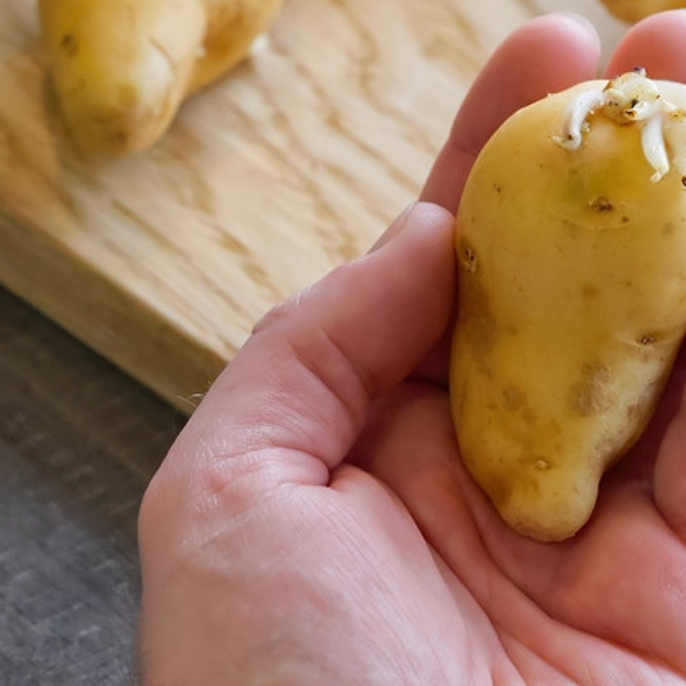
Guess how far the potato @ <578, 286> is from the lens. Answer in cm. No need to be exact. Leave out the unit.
40
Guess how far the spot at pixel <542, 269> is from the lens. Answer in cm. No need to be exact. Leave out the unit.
40
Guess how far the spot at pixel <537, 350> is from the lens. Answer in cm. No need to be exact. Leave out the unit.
41
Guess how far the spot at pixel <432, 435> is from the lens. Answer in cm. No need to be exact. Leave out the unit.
43
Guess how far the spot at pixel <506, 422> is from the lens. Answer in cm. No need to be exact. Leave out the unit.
41
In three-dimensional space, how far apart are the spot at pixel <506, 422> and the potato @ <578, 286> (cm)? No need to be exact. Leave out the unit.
3
